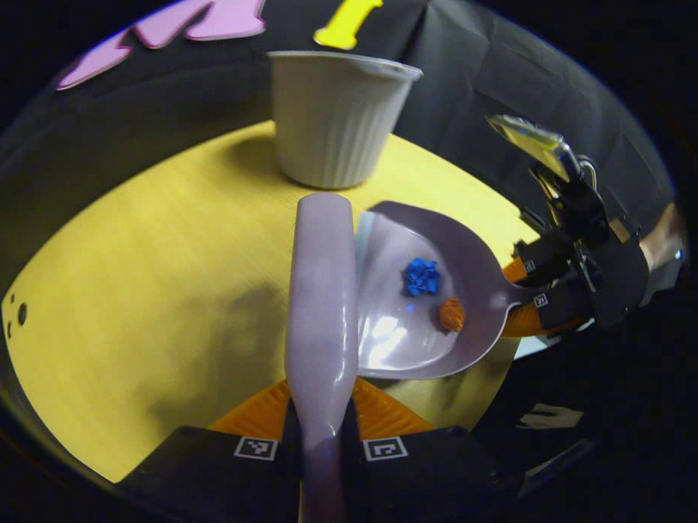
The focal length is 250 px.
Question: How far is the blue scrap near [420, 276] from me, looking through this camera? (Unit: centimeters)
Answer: approx. 29.3 centimeters

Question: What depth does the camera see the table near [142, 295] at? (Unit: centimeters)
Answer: approx. 20.9 centimeters

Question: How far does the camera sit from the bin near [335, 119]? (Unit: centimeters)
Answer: approx. 24.6 centimeters

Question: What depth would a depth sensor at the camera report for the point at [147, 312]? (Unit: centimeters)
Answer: approx. 20.1 centimeters

